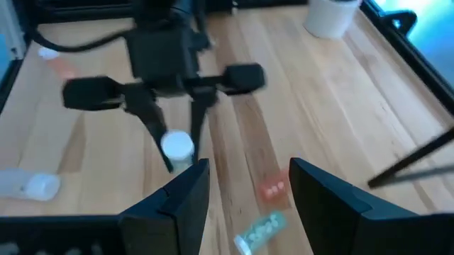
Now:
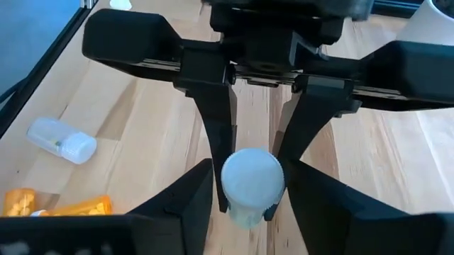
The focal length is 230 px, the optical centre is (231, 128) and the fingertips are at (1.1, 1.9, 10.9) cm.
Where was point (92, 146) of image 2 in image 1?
[56, 182]
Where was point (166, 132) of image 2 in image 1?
[121, 153]
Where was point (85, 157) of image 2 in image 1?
[51, 193]
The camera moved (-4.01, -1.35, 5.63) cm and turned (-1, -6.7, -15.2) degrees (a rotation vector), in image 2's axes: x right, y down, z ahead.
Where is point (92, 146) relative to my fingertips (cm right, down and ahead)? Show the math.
In image 1: (56, 182)
Lens distortion: small
Corrected for the turn = (56, 182) rotated by (1, 6.7, 15.2) degrees = (89, 133)
Shift in y = 133 - 146 = -13 px
Pixels from centre = 133 - 128 = 5 px
Depth = (focal length × move down - pixels from centre × move ahead) / shift = (230 × (-1.35) - 5 × 5.63) / (-13) = (-310.5 - 28.15) / (-13) = -338.65 / (-13) = 26.0 cm
Right of the camera ≈ -15.9 cm
Down from the camera ≈ 2.1 cm
Offset = (right, down, depth) - fingertips = (-15.9, 2.1, 26.0) - (1.1, 1.9, 10.9) = (-17.0, 0.2, 15.1) cm
Between the fingers? no
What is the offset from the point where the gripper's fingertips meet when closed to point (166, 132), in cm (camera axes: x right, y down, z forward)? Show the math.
In image 1: (121, 153)
Lens distortion: small
Corrected for the turn = (121, 153) rotated by (1, 6.7, 15.2) degrees = (150, 123)
Shift in x = 150 - 166 = -16 px
Pixels from centre = 150 - 231 = -81 px
Depth = (focal length × move right - pixels from centre × move ahead) / shift = (230 × (-4.01) - (-81) × 5.63) / (-16) = (-922.3 - (-456.03)) / (-16) = -466.27 / (-16) = 29.1 cm
Right of the camera = (x - centre x) × depth / focal length = (166 - 231) × 29.1 / 230 = -8.2 cm
Down from the camera = (y - centre y) × depth / focal length = (132 - 128) × 29.1 / 230 = 0.5 cm
Offset = (right, down, depth) - fingertips = (-8.2, 0.5, 29.1) - (1.1, 1.9, 10.9) = (-9.3, -1.4, 18.2) cm
Between the fingers? no
